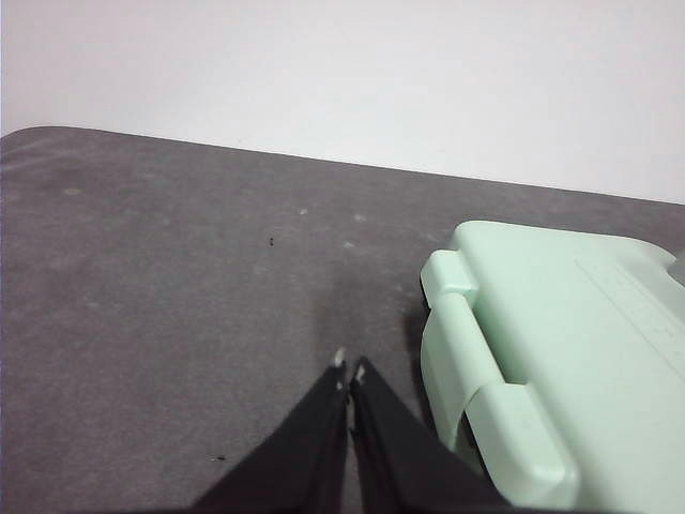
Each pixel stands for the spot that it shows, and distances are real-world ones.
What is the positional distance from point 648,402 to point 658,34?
63.8 cm

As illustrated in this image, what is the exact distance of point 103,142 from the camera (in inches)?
24.77

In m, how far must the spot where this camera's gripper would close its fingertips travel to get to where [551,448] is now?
0.103

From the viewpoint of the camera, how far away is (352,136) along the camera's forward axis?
0.694m

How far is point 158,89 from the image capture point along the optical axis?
25.44 inches

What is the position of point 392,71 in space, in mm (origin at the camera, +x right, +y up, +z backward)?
(56, 249, -652)

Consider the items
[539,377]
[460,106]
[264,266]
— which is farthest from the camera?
[460,106]

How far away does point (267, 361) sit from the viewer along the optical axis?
31.8cm

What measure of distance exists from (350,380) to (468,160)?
2.171 feet

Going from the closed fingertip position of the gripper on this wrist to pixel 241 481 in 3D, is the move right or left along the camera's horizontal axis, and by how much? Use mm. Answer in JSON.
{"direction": "left", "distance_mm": 17}

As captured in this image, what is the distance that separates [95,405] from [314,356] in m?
0.131

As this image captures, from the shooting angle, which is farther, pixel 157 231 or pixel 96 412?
pixel 157 231

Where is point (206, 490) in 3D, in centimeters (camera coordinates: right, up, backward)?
(-6.9, -11.1, -23.3)

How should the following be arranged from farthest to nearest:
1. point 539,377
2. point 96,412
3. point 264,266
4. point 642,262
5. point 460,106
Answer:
point 460,106 → point 264,266 → point 642,262 → point 96,412 → point 539,377

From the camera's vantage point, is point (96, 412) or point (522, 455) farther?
point (96, 412)

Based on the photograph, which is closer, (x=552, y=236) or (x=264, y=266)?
(x=552, y=236)

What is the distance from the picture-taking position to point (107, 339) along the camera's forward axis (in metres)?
0.312

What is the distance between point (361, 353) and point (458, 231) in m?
0.110

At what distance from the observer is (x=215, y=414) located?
274 mm

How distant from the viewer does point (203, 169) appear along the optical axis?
601mm

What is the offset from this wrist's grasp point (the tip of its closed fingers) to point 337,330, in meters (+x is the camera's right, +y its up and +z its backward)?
(-0.010, -0.024, -0.235)

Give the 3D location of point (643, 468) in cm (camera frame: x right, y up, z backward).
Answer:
(10.2, -7.4, -17.0)

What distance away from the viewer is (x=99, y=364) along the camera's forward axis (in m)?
0.293

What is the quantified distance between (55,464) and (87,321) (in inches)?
4.39

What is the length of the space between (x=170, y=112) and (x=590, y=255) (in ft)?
1.839

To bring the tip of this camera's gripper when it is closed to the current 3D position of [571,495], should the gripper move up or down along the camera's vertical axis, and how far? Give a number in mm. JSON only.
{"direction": "down", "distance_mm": 54}

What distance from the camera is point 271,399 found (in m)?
0.289
